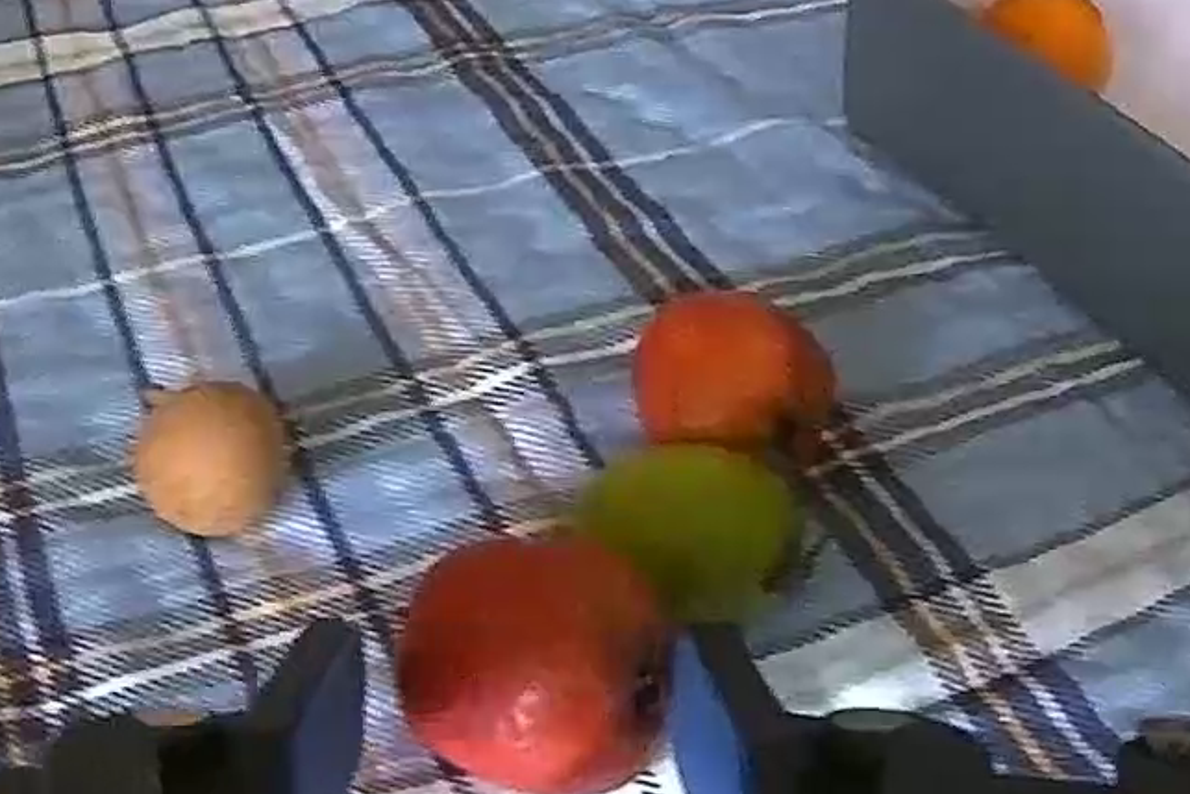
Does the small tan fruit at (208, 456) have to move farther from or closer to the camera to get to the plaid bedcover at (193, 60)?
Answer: Farther
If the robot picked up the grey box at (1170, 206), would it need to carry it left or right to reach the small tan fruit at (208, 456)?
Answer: Left
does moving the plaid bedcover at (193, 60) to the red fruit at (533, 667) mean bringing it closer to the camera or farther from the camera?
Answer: Closer
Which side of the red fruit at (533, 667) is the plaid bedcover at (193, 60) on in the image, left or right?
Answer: Left
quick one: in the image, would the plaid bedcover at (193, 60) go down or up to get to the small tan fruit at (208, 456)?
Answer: Down
